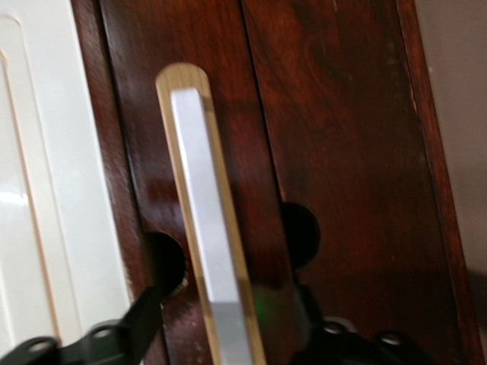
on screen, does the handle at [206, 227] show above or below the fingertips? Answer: above
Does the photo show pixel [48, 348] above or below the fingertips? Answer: below
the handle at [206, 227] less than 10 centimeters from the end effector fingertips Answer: yes
